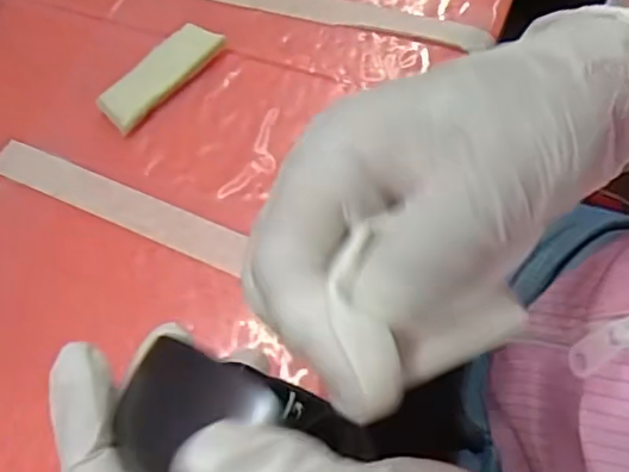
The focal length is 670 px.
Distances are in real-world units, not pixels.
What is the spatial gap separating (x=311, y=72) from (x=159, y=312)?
0.477ft

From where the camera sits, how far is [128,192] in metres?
0.317

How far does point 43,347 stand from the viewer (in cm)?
28.4

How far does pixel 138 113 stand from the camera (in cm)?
33.1

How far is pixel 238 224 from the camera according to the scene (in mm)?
306

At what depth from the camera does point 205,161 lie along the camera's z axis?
321mm

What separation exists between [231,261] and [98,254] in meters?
0.061

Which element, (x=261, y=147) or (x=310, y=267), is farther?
(x=261, y=147)

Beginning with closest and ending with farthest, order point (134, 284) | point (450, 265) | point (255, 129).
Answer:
point (450, 265), point (134, 284), point (255, 129)

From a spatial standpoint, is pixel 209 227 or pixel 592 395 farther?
pixel 209 227

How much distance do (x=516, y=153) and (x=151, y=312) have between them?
186mm

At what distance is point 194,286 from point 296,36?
14.9 centimetres

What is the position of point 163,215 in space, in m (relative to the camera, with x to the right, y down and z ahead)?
(-0.069, -0.010, 0.309)

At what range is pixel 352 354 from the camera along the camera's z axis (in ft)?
0.497

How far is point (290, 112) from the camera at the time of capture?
1.093ft

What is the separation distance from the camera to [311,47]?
353 mm

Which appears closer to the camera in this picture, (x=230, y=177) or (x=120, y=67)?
(x=230, y=177)

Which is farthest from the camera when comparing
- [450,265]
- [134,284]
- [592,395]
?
[134,284]

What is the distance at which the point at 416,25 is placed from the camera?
354mm

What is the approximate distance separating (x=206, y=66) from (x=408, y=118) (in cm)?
20.1

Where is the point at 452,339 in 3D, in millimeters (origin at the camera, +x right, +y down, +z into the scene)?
(35, 26, 168)

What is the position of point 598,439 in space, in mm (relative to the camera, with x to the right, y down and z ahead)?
(82, 59, 193)

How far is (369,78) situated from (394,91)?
0.174 metres
